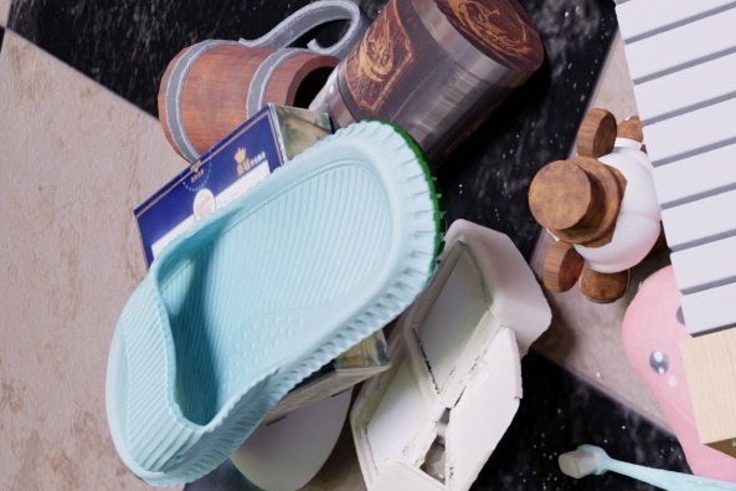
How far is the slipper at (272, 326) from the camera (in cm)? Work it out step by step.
Edges: (107, 426), (424, 161)
True span across the line of sight ≈ 20.0 cm
Span in the image = √((424 - 107)² + (426 - 161)²) = 413 px
Focal length ≈ 1140 px
Depth = focal length × true span / span in the image = 1140 × 20.0 / 413 = 55.2 cm
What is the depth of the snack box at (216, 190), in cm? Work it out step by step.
Edges: (205, 152), (373, 376)
True span across the line of sight ≈ 15.2 cm
Span in the image = √((373 - 205)² + (376 - 152)²) = 280 px
Depth = focal length × true span / span in the image = 1140 × 15.2 / 280 = 61.9 cm
